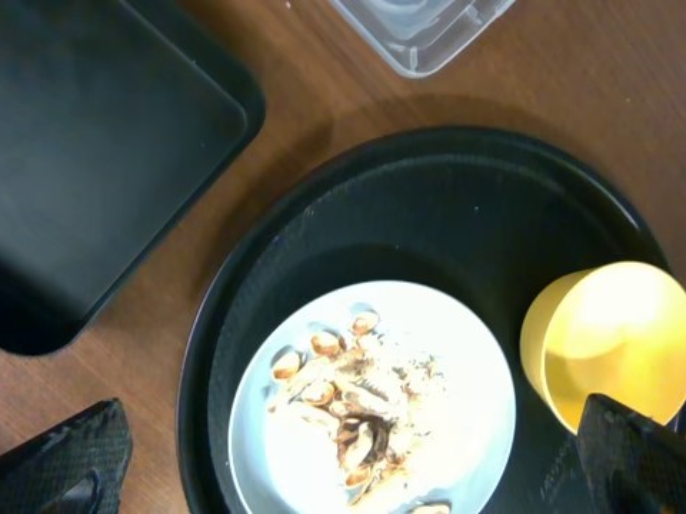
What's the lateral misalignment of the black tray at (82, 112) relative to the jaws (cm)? Left by 15.6 cm
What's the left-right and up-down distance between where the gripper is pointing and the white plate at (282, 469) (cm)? Left by 4.8 cm / down by 18.0 cm
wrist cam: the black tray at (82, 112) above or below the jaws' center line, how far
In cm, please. Up by 3.2 cm
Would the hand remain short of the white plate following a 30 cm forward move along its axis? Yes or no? No
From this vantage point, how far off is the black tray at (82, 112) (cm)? 26.0 cm
